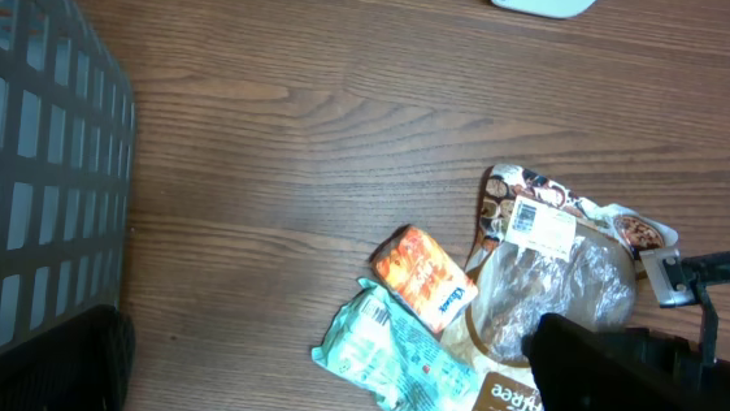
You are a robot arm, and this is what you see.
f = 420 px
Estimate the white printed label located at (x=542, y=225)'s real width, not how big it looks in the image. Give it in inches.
2.0 in
